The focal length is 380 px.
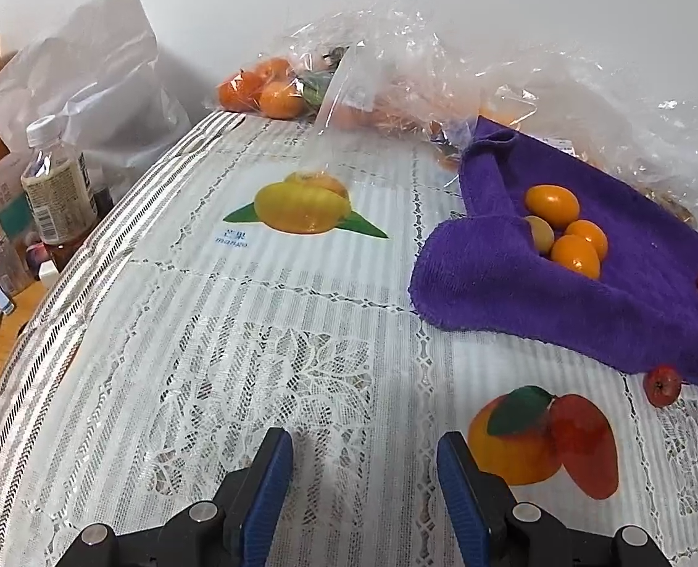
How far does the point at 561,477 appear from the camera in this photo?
0.121 metres

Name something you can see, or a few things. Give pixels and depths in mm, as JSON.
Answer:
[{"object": "towel", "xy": [587, 286], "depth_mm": 155}, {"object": "bottle", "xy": [57, 187], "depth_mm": 239}]

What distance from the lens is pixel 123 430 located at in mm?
109

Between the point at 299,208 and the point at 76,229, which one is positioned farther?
the point at 76,229

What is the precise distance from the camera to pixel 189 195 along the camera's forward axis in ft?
0.685

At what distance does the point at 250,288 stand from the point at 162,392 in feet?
0.200

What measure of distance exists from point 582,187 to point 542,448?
277mm

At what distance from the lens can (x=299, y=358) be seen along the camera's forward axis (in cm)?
14.4

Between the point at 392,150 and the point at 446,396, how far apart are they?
0.210 m

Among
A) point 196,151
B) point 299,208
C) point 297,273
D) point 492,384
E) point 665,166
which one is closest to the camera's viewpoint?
point 492,384

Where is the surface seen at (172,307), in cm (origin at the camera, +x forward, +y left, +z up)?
(15.1, 7.6, -0.8)

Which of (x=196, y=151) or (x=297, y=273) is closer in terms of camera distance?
(x=297, y=273)

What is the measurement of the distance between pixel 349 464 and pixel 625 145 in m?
0.430

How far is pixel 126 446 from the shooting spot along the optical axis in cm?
10.5

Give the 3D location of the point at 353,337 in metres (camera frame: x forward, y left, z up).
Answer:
(0.155, -0.002, -0.022)

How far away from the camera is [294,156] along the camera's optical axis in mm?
257

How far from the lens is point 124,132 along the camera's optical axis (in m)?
0.331

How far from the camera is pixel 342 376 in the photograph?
0.463ft
